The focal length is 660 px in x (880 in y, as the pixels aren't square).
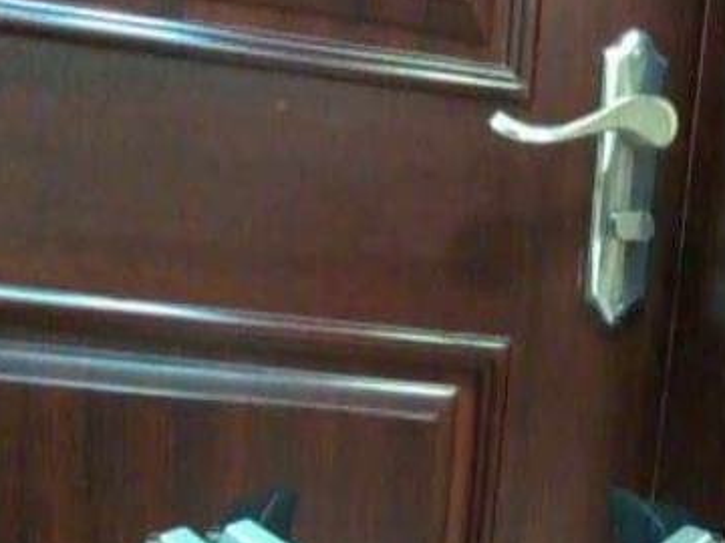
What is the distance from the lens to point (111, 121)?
0.43 m

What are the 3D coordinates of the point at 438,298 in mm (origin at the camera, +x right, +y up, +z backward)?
(51, -14, -434)

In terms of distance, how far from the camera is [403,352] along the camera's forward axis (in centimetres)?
43.8

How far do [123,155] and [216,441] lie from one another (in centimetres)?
15.0

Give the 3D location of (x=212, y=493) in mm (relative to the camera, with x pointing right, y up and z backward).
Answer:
(-99, -112, -448)

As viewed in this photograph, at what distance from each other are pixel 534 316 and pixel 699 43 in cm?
17.4

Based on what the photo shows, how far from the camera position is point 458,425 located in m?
0.44

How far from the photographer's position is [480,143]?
1.394 feet

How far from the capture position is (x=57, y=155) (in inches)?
16.84

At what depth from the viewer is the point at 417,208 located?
0.43m

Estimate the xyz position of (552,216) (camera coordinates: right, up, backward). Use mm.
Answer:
(128, 28, -428)

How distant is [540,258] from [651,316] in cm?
8.3

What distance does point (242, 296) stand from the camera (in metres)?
0.43

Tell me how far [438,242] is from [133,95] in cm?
20.3

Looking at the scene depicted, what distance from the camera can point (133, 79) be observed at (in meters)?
0.42

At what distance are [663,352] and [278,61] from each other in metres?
0.29

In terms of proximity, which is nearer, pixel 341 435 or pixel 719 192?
pixel 719 192

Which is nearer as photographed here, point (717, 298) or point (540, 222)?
point (717, 298)

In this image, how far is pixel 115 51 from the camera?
1.383 ft

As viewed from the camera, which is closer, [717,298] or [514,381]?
[717,298]

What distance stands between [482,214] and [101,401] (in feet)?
0.87
